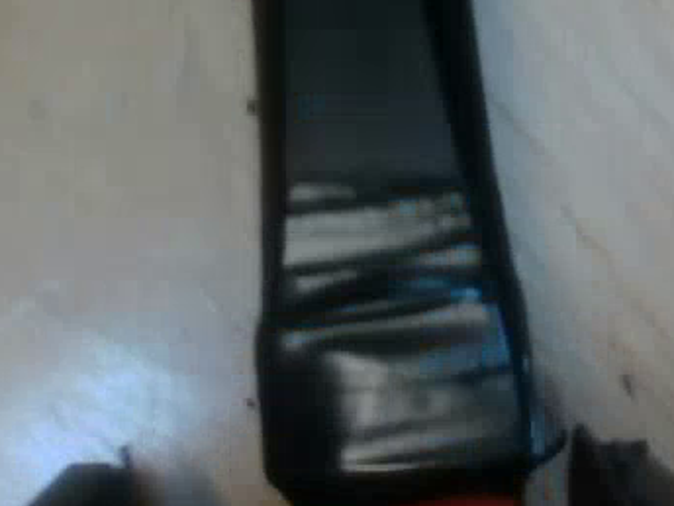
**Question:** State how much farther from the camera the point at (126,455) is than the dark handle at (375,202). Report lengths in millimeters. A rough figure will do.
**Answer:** About 22 mm

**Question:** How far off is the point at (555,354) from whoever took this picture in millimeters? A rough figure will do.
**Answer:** About 134 mm

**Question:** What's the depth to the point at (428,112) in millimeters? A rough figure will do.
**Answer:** About 107 mm

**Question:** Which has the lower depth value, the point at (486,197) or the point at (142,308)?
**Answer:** The point at (486,197)

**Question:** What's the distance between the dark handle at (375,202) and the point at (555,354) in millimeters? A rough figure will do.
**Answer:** About 39 mm

